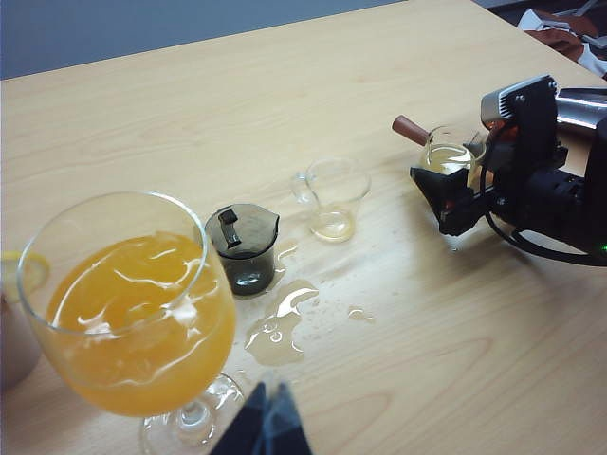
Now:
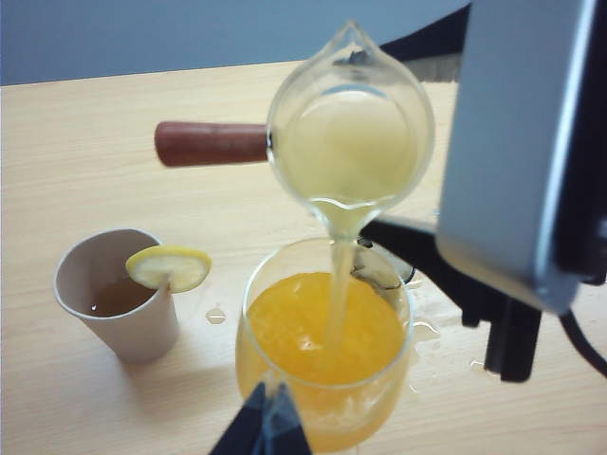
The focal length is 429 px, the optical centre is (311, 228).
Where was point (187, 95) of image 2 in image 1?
[30, 101]
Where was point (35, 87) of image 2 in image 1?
out of view
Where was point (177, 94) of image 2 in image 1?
[19, 102]
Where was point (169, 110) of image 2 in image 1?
[11, 120]
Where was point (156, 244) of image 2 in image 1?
out of view
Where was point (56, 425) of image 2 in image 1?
out of view
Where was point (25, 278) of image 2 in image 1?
out of view
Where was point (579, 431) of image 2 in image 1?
[451, 351]
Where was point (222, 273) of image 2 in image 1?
hidden
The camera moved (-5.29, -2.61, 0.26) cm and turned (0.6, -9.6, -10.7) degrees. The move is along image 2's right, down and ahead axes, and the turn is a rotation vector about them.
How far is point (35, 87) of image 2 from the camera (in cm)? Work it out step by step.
Same point in image 1: out of view, so can't triangulate
Depth ≈ 59.2 cm
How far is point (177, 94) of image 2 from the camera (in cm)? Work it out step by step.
Same point in image 1: (19, 102)
Lens distortion: small
With the camera's turn undone = (19, 102) rotated by (-0.6, 9.6, 10.7) degrees = (139, 76)
Shift in x = 139 - 177 = -38 px
Pixels from centre = 139 - 311 = -172 px
Depth = (focal length * move right - pixels from centre * move ahead) / shift = (429 * (-5.29) - (-172) * 0.26) / (-38) = (-2269.41 - (-44.72)) / (-38) = -2224.69 / (-38) = 58.5 cm
